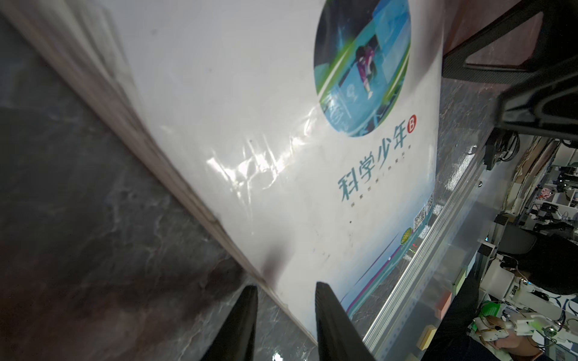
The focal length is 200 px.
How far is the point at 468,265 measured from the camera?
0.533 m

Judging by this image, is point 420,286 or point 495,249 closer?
point 420,286

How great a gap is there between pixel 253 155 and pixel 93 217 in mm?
52

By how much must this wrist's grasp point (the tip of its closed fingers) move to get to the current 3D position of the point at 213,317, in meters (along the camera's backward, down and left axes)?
(-0.003, 0.012, 0.036)

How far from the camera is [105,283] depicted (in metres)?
0.067

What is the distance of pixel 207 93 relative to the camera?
0.196 feet

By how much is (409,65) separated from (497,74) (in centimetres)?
8.6

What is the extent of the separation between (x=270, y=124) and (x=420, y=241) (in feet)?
0.892

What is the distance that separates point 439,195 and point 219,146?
11.04 inches

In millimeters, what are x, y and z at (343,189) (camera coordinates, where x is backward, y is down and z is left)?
(-119, 6, -33)

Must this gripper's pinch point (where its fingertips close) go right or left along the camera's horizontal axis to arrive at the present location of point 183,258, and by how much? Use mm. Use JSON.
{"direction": "left", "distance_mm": 41}

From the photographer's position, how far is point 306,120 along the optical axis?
0.280 feet

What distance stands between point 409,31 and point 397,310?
1.043ft

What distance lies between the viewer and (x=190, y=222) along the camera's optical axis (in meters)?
0.077

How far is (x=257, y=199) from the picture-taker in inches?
3.41

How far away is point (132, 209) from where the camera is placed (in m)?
0.065

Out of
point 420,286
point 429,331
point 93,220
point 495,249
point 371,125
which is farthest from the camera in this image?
point 495,249

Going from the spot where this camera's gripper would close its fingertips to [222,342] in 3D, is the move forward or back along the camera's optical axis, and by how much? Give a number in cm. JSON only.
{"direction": "back", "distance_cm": 3.3}

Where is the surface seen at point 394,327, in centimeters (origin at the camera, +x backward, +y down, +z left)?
(-29.5, 20.4, -15.8)

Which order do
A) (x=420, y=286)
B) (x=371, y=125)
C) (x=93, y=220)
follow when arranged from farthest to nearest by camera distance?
(x=420, y=286) → (x=371, y=125) → (x=93, y=220)

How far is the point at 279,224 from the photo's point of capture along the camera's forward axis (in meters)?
0.099

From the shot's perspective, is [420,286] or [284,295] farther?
[420,286]

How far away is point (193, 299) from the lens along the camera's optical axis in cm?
8.8

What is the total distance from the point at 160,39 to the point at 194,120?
2.0 cm

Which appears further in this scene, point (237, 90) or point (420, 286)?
point (420, 286)

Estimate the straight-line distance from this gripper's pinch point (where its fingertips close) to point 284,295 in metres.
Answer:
0.029

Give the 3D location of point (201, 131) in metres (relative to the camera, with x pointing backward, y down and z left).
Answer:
(-0.064, -0.014, 0.027)
